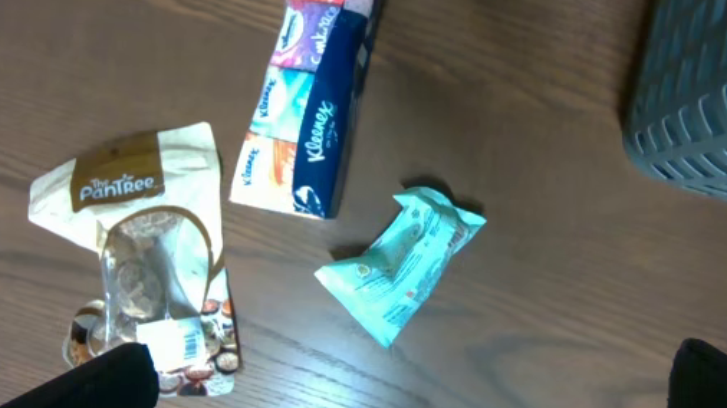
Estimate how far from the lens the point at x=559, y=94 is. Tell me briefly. Roughly 39.1 centimeters from the viewpoint.
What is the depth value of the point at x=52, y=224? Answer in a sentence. I'd estimate 36.5 centimeters.
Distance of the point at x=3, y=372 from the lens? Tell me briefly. 40.7 centimeters from the camera.
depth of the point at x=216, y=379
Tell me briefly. Roughly 38.2 centimeters.
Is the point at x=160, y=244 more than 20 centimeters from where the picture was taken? yes
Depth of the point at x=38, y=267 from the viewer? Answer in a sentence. I'd say 41.1 centimeters.
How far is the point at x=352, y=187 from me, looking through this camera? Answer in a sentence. It's 39.7 centimeters away.
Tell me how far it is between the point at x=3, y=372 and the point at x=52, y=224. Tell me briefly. 15.3 centimeters
